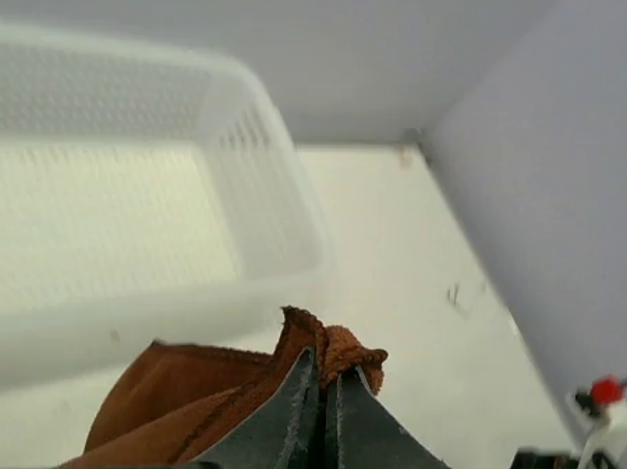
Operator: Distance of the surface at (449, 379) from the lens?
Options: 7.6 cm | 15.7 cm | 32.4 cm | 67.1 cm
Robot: 67.1 cm
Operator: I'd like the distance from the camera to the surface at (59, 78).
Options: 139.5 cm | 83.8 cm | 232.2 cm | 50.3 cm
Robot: 50.3 cm
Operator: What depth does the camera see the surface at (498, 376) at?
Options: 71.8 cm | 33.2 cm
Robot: 71.8 cm
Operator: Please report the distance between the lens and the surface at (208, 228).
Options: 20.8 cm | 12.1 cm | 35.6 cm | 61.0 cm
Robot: 61.0 cm
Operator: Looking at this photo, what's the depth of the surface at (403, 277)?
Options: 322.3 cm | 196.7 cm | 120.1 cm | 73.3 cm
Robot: 73.3 cm
